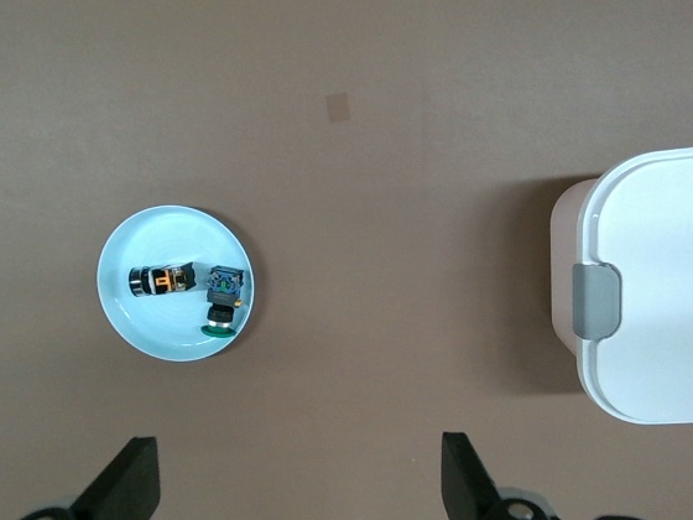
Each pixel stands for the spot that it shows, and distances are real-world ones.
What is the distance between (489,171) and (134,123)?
406 mm

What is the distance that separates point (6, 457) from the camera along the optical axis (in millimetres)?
612

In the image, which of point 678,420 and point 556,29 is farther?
point 556,29

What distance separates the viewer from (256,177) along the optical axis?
547 mm

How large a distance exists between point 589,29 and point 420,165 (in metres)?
0.226

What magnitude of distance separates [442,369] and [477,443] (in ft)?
0.351

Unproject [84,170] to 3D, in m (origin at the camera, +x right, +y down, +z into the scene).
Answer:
(-0.306, -0.105, 0.550)

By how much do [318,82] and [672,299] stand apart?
399mm

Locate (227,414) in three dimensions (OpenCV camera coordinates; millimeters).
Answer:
(-150, 193, 596)

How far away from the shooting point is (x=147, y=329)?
22.78 inches

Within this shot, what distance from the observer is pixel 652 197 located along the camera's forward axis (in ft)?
1.280

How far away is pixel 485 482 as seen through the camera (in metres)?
0.119

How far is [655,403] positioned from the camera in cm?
41.9

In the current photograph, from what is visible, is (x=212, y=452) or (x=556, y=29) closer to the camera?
(x=556, y=29)

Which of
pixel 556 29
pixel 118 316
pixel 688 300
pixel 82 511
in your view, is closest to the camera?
pixel 82 511

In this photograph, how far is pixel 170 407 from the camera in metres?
0.596

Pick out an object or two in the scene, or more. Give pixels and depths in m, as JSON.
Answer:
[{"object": "plate", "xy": [133, 329], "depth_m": 0.575}, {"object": "orange switch", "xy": [162, 280], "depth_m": 0.533}]

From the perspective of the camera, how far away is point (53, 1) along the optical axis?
0.520 metres
